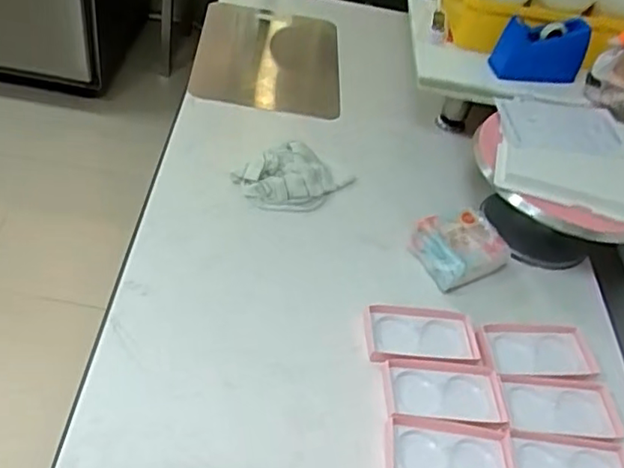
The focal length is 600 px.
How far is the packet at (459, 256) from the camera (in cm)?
92.2
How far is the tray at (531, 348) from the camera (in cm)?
82.3
